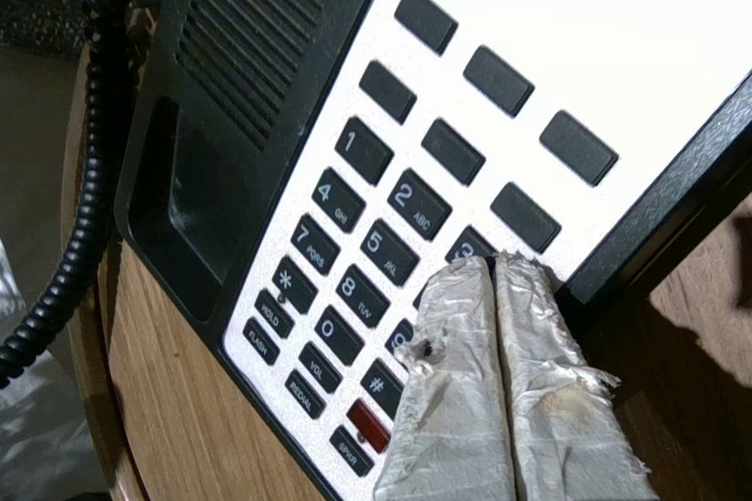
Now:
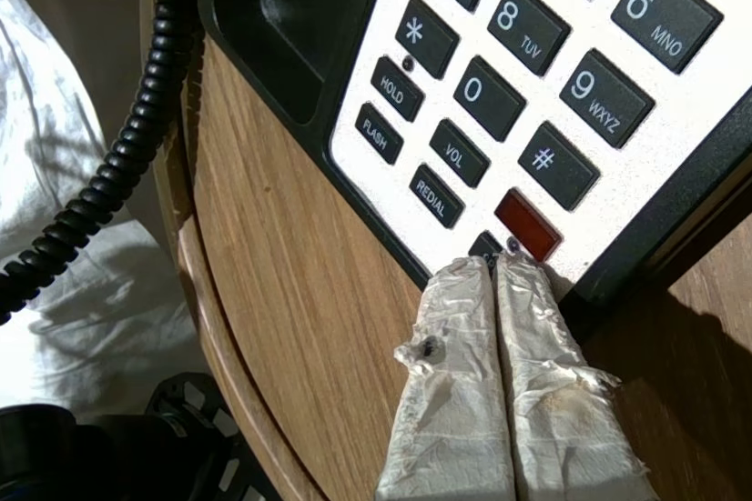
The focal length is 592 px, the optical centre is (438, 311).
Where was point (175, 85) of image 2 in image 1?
[94, 259]
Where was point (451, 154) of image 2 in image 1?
[322, 371]
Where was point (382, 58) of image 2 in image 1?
[269, 293]
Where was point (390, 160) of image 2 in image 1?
[270, 363]
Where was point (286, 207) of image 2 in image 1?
[192, 370]
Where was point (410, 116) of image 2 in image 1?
[283, 335]
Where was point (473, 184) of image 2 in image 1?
[340, 395]
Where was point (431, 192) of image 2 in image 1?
[309, 396]
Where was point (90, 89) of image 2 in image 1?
[1, 230]
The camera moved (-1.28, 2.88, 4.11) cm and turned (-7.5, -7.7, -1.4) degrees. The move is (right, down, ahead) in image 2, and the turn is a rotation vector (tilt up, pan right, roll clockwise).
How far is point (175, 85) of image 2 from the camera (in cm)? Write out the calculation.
In image 1: (94, 259)
Lens distortion: small
Without the rotation = (94, 259) rotated by (7.5, 7.7, 1.4) degrees = (190, 178)
Disparity in y = 178 - 85 = 93 px
Pixels from centre = 178 - 311 = -133 px
Depth = (focal length * move down - pixels from centre * move ahead) / disparity = (592 * 2.88 - (-133) * 4.11) / 93 = (1704.96 - (-546.63)) / 93 = 2251.59 / 93 = 24.2 cm
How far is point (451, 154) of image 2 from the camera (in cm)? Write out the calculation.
In image 1: (322, 371)
Lens distortion: small
Without the rotation = (322, 371) rotated by (7.5, 7.7, 1.4) degrees = (403, 291)
Disparity in y = 291 - 154 = 137 px
Pixels from centre = 291 - 311 = -20 px
Depth = (focal length * move down - pixels from centre * move ahead) / disparity = (592 * 2.88 - (-20) * 4.11) / 137 = (1704.96 - (-82.2)) / 137 = 1787.16 / 137 = 13.0 cm
